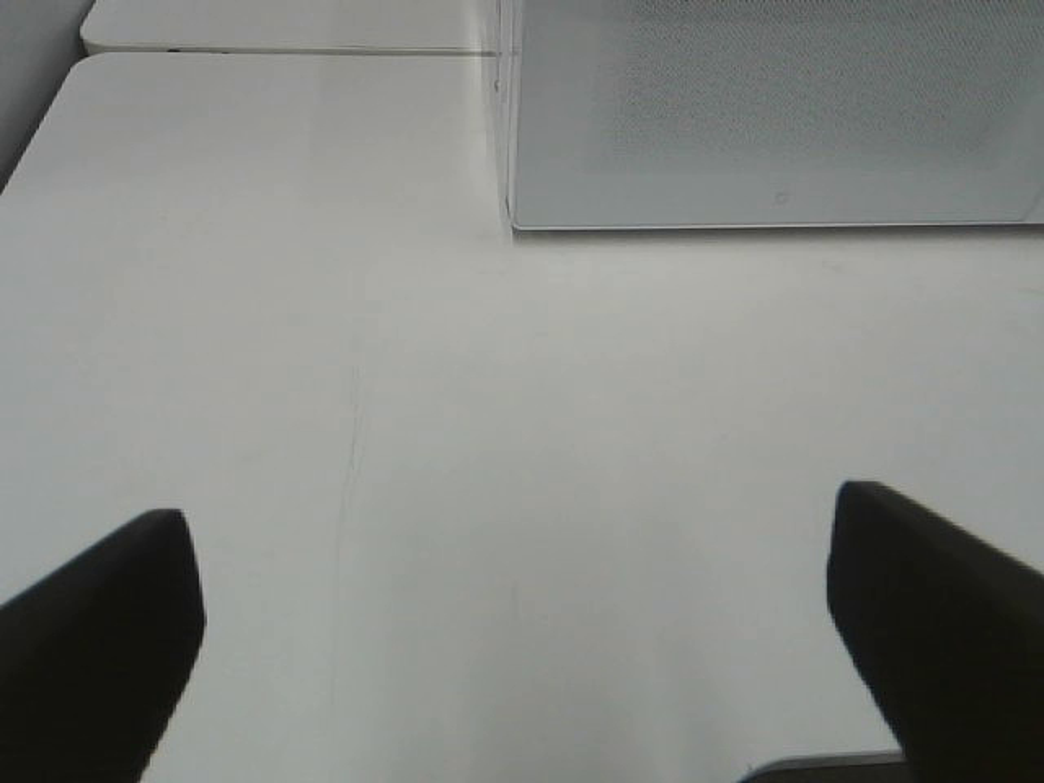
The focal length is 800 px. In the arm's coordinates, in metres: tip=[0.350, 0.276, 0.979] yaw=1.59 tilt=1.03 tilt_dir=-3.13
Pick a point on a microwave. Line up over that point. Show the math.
Microwave: pixel (654, 113)
Spot straight below the gripper: below the image
Offset right in the image ~ 0.087 m
Offset up in the image ~ 0.360 m
Image right, in the arm's axes = (cos(yaw), sin(yaw)) = (cos(1.59), sin(1.59)) = (-0.019, 1.000)
Image up, in the arm's axes = (-sin(yaw), cos(yaw)) = (-1.000, -0.019)
Move = offset right * image right + offset up * image up = 0.087 * (-0.019, 1.000) + 0.360 * (-1.000, -0.019) = (-0.362, 0.080) m
Goal = tip + move = (0.350, 0.276) + (-0.362, 0.080) = (-0.012, 0.356) m
Length of the move = sqrt((-0.362)**2 + 0.080**2) = 0.371 m
Lined up to begin with (within 0.02 m)? 0.371 >= 0.02, so no
